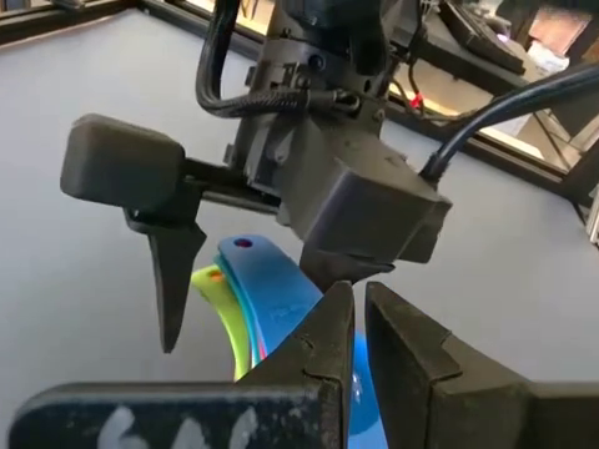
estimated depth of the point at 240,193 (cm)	18.4
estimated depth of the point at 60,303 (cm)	22.9
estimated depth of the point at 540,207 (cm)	54.1
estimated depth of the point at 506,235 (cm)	45.1
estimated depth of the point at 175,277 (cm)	17.7
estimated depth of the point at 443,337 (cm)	7.1
